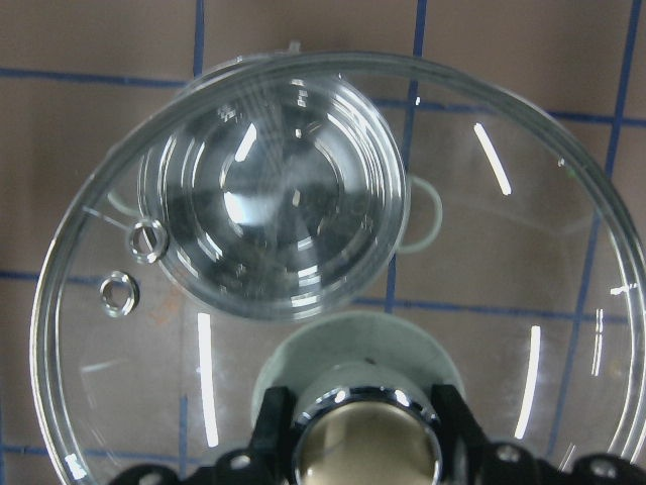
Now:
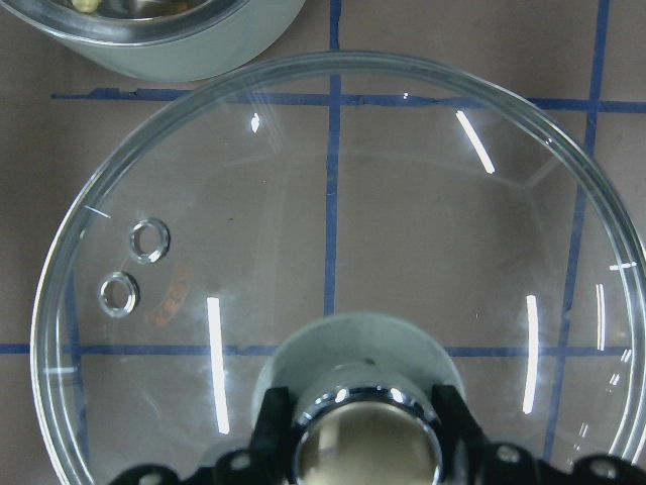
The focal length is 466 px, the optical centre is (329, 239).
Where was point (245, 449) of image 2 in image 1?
on the gripper
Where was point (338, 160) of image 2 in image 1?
hidden
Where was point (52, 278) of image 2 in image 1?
moved
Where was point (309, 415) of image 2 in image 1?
moved
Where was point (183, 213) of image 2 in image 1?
hidden
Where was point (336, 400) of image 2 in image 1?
moved
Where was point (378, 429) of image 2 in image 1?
moved
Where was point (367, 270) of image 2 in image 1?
hidden
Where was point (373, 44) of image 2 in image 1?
[420, 268]
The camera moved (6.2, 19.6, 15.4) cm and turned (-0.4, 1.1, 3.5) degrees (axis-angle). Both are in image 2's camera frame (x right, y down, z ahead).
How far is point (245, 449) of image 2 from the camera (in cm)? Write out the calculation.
Match in image 1: it moves with the camera, so can't triangulate
Depth by eye ≈ 11.5 cm
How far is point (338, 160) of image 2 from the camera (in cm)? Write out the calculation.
Match in image 1: hidden, so can't triangulate
Depth by eye ≈ 42.7 cm
